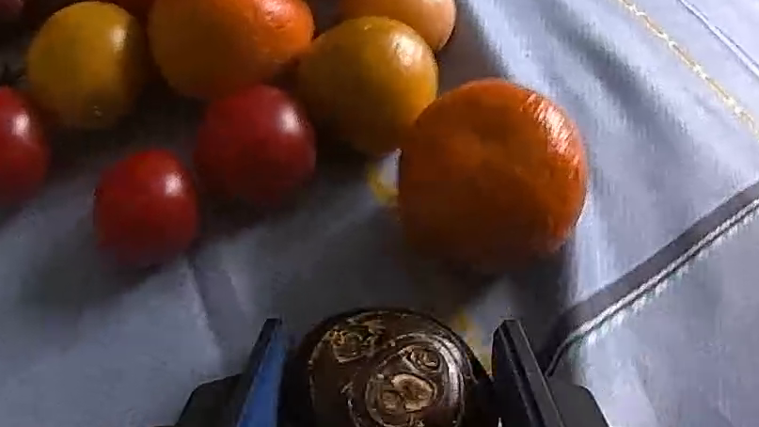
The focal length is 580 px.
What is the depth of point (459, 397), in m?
0.097
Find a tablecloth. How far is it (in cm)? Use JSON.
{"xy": [627, 20], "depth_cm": 21.7}
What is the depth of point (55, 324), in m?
0.116
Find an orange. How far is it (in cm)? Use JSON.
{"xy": [490, 175], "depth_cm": 11.2}
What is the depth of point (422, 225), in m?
0.121
